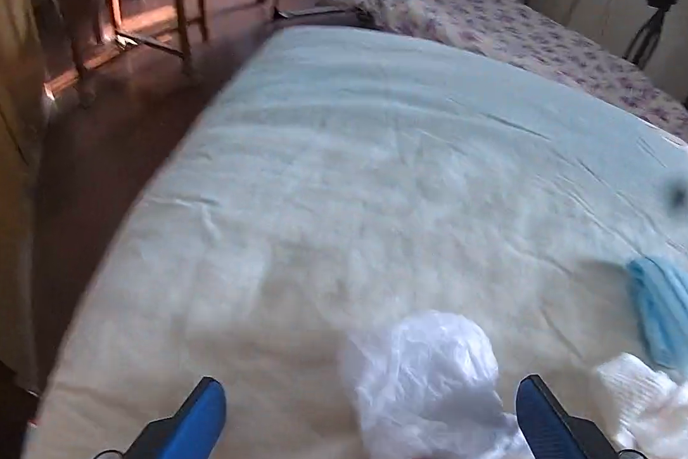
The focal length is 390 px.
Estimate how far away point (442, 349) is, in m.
0.120
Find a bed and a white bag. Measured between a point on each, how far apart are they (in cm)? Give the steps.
Bed: pixel (372, 173), depth: about 18.8 cm
White bag: pixel (426, 392), depth: about 11.6 cm
Difference across the image: about 8.7 cm
Depth difference = 18.8 - 11.6 = 7.2 cm
Distance = sqrt(difference across the image^2 + depth difference^2) = sqrt(8.7^2 + 7.2^2) = 11.3 cm
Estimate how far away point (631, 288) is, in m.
0.173
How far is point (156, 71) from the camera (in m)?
1.120
